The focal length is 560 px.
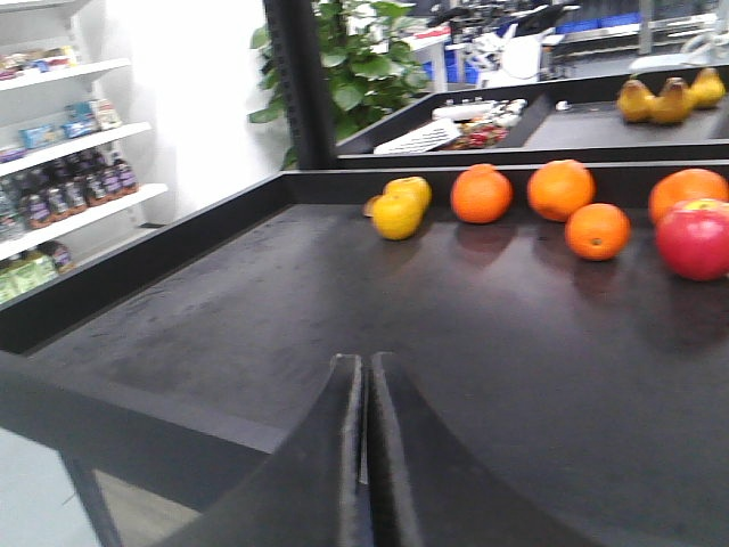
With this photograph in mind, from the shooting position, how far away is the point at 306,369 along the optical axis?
0.630 m

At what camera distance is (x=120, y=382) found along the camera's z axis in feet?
2.182

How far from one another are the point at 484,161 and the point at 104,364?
0.753 meters

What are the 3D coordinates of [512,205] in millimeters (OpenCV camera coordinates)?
(264, -89, 993)

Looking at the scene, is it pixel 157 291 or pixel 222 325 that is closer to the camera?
pixel 222 325

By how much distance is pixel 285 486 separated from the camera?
0.231ft

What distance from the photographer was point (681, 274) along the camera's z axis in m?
0.660

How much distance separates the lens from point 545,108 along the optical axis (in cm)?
160.3

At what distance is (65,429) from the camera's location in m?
0.594

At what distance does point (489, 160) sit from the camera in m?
1.094

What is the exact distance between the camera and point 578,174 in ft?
2.825

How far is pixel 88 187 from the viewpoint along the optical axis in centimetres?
261.9

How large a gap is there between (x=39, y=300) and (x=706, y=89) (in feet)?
4.800

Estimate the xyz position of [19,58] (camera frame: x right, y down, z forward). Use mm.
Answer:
(-1435, -831, 2387)

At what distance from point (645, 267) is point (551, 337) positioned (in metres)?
0.205

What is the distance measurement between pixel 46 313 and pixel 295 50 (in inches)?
26.70

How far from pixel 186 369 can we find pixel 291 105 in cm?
68.8

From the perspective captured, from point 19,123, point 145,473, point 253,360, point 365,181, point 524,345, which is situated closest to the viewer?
point 145,473

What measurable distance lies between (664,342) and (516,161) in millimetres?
564

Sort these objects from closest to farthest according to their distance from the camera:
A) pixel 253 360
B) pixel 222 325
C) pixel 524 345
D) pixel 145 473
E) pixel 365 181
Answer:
pixel 145 473 < pixel 524 345 < pixel 253 360 < pixel 222 325 < pixel 365 181

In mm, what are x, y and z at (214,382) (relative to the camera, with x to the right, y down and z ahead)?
(-166, 142, 637)

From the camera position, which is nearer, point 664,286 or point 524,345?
point 524,345

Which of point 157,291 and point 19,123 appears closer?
point 157,291
